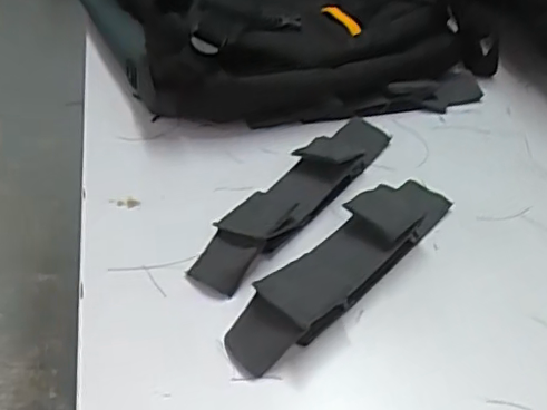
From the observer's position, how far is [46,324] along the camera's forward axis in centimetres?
146.6

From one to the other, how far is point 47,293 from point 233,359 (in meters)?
1.25

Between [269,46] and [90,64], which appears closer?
[269,46]

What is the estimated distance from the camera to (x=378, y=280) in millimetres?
464

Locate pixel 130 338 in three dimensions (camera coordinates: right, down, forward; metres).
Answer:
(-0.094, 0.088, 0.435)

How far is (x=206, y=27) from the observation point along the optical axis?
1.851ft

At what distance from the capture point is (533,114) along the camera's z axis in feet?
2.09

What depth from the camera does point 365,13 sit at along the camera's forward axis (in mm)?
667

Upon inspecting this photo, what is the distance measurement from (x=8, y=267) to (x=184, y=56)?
4.303ft

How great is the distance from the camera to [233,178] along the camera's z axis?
55.2cm

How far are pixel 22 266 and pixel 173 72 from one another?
126.9 centimetres

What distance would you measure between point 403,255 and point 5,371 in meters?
1.18

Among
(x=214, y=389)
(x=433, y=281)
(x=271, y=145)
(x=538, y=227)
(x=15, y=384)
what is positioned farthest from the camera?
(x=15, y=384)

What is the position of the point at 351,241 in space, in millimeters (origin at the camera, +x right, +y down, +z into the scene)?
(56, 26, 475)

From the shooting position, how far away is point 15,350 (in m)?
1.44

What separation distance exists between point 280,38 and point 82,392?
1.184ft

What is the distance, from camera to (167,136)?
621 mm

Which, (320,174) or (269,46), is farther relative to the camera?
(269,46)

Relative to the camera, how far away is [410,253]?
19.27 inches

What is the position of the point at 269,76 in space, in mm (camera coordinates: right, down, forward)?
(-4, -116, 595)

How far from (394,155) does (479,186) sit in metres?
0.08

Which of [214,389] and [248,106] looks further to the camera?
[248,106]

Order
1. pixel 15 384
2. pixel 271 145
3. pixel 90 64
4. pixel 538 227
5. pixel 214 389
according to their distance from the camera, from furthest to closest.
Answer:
pixel 15 384 → pixel 90 64 → pixel 271 145 → pixel 538 227 → pixel 214 389
